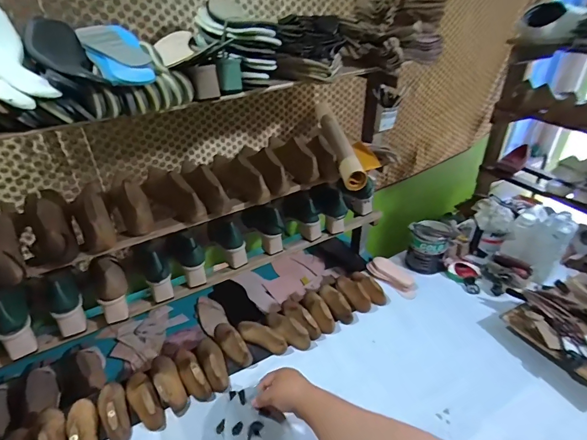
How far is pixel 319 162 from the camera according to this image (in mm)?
879

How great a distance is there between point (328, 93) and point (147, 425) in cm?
109.7

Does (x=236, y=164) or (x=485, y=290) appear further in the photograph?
(x=485, y=290)

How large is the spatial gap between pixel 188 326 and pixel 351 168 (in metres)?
0.687

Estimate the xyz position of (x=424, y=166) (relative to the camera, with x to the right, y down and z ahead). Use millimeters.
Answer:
(650, -268, 1787)

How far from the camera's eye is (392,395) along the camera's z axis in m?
0.795

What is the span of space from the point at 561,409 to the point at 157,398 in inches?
33.02

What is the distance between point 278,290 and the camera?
121.7 centimetres

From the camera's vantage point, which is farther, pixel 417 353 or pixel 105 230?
pixel 417 353

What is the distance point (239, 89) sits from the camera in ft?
2.295

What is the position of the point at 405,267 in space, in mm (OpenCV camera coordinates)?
(343, 145, 1101)

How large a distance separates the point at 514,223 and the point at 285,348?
0.755 m

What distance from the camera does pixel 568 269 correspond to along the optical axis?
3.364ft

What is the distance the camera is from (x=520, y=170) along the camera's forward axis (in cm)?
149.4

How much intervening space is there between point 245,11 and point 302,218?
0.600m

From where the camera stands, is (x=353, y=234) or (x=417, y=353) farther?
(x=353, y=234)

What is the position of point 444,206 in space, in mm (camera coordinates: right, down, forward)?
(849, -73, 2016)

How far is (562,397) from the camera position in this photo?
0.764 meters

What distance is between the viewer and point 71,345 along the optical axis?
104.7 cm

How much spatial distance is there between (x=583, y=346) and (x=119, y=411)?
0.976m

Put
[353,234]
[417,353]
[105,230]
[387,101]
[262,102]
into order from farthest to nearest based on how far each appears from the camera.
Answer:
[353,234] > [262,102] > [387,101] > [417,353] > [105,230]

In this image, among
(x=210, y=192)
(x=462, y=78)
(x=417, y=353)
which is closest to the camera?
(x=210, y=192)

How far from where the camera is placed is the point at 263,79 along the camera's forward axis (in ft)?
2.371
